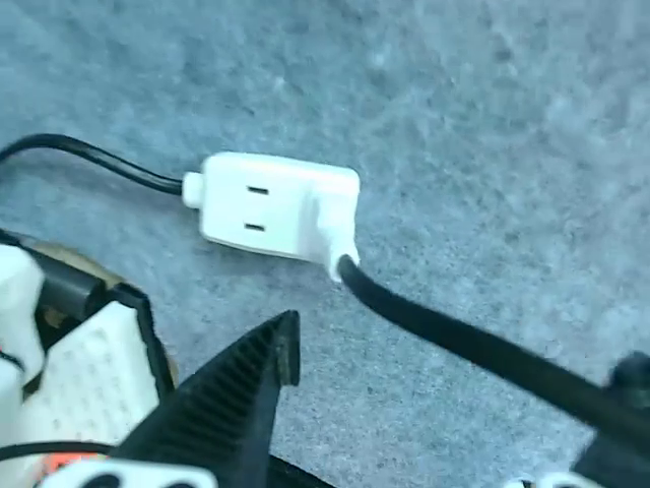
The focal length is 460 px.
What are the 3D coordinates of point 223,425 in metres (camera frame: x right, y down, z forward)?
(-0.022, 0.034, 0.088)

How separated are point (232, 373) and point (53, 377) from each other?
114mm

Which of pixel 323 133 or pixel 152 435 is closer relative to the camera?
pixel 152 435

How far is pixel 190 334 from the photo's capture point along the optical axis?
0.185m

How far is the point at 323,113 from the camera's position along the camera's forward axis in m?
0.152

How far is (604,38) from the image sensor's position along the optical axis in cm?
13.8

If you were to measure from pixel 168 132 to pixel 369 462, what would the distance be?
0.513 ft

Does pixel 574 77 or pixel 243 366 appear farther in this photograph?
pixel 574 77

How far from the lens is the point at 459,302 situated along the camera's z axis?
0.172m

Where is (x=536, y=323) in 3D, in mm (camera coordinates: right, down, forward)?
(75, 29, 173)

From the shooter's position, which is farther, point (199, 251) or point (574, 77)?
point (199, 251)

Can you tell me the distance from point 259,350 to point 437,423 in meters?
0.113

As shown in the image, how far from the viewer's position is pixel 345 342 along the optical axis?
18.2 cm

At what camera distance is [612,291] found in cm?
16.6

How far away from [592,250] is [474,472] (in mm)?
106

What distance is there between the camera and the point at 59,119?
159 millimetres

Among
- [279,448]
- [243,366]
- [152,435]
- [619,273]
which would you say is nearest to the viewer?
[152,435]

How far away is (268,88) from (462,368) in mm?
127

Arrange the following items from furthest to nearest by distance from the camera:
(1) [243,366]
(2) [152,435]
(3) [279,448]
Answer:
(3) [279,448] > (1) [243,366] > (2) [152,435]

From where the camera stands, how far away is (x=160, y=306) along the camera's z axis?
0.594 ft

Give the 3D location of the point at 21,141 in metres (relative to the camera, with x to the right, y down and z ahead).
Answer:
(-0.109, -0.036, 0.159)

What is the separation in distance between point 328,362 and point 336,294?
31mm

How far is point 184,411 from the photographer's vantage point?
0.293ft
